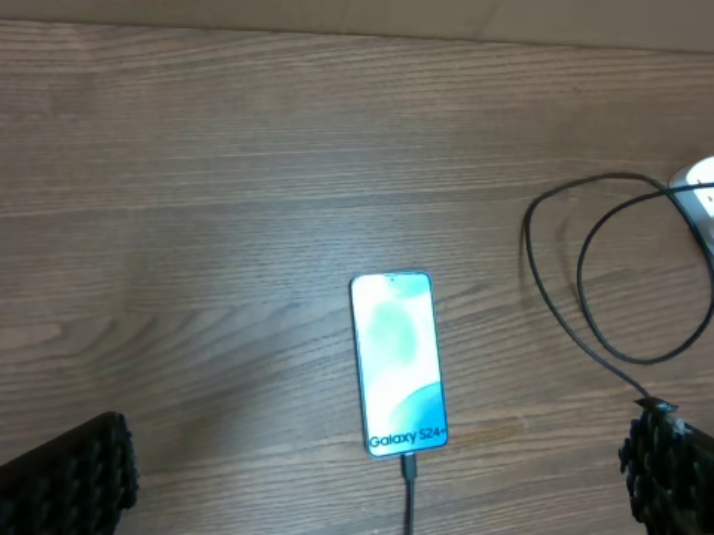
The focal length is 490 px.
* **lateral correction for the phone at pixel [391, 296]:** Right.
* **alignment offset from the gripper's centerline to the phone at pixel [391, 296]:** Right by 0.024 meters, then down by 0.143 meters.
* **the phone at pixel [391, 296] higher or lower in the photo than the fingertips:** Higher.
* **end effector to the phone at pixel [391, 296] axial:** 0.310 meters.
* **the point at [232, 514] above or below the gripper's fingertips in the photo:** Below.
